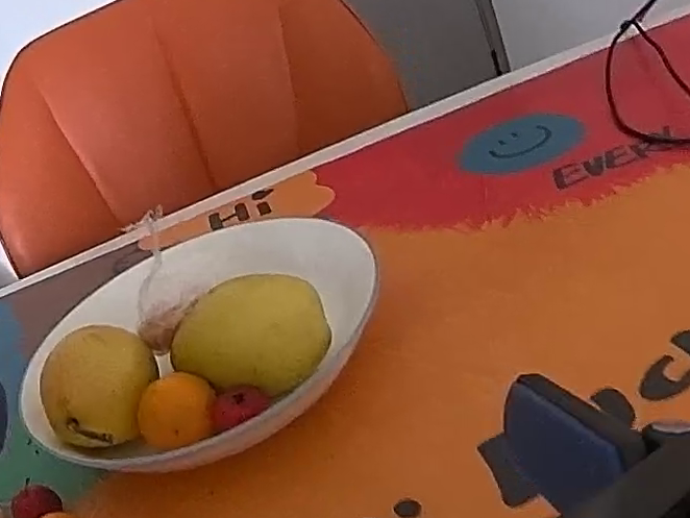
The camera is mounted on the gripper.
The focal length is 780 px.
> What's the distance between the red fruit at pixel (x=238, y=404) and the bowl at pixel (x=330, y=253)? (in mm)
122 millimeters
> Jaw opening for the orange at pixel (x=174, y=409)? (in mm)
35 millimeters
